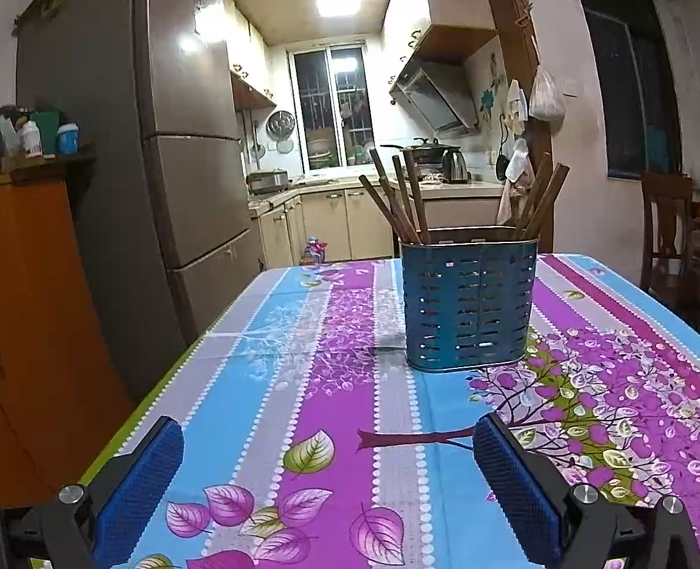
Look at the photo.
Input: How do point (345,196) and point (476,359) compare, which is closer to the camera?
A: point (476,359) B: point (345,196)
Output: A
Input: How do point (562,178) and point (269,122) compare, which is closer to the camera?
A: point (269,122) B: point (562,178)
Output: B
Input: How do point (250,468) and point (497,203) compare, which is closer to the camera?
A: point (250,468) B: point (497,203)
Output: A
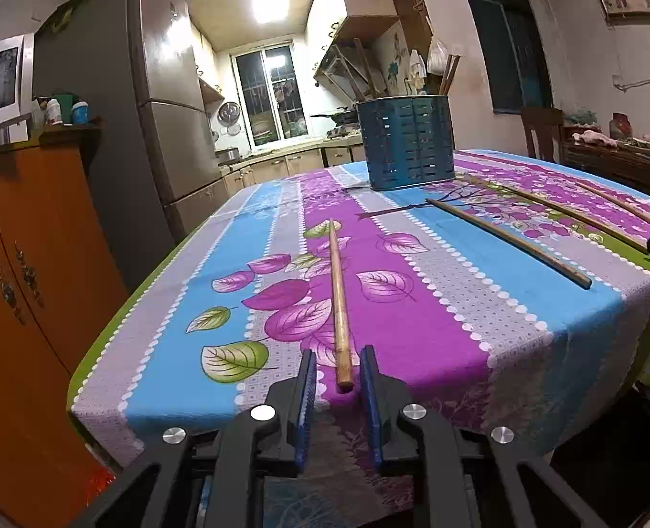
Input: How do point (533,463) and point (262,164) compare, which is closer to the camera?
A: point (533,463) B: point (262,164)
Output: A
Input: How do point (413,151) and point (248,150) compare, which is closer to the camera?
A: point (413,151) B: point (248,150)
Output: A
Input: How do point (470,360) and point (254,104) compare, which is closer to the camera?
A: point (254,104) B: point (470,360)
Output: B
